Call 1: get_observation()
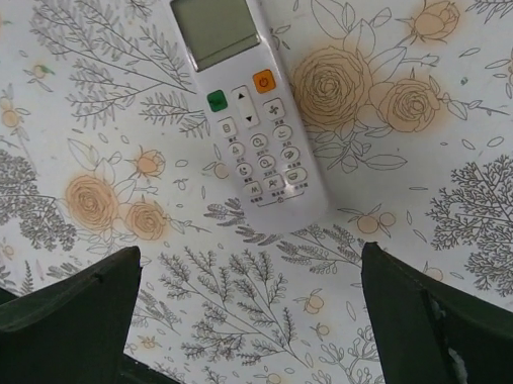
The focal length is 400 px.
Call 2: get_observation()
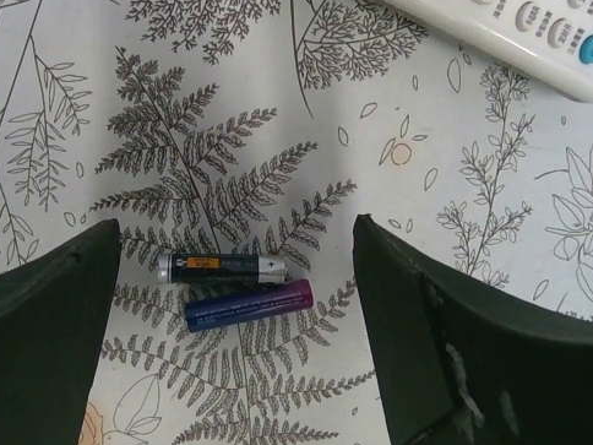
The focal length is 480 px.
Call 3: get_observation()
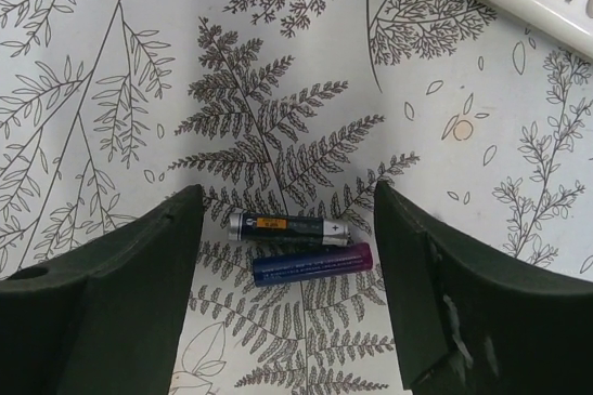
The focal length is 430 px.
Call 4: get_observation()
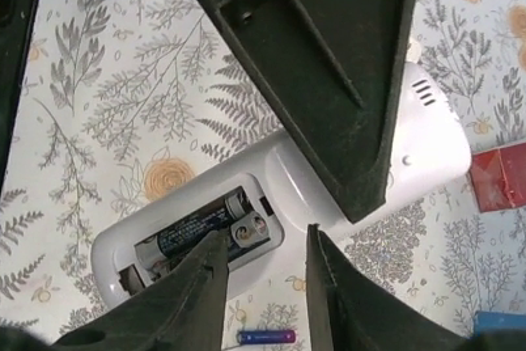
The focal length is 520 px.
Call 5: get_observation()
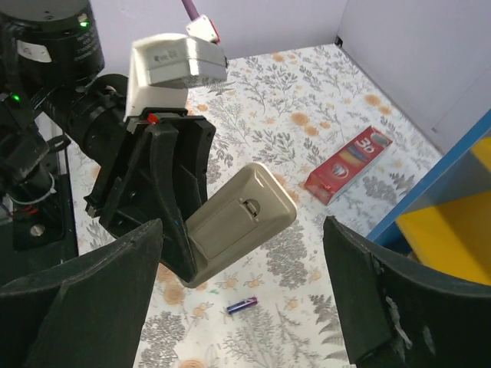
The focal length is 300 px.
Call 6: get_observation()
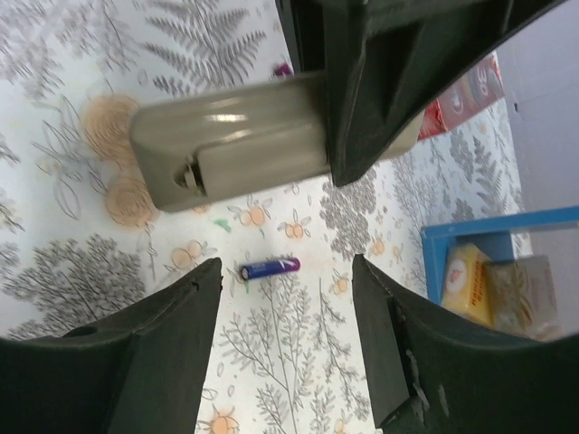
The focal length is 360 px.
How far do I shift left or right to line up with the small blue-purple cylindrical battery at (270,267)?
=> Left by 0.012 metres.
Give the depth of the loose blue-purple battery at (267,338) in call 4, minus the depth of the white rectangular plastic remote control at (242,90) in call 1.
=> 0.189 metres.
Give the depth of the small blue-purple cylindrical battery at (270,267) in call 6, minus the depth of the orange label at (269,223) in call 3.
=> 0.087 metres.
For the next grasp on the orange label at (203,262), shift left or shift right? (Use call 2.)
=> Left.
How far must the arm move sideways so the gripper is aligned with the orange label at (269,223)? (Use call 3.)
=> Left by 0.006 metres.
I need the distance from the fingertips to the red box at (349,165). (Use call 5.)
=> 0.433 metres.
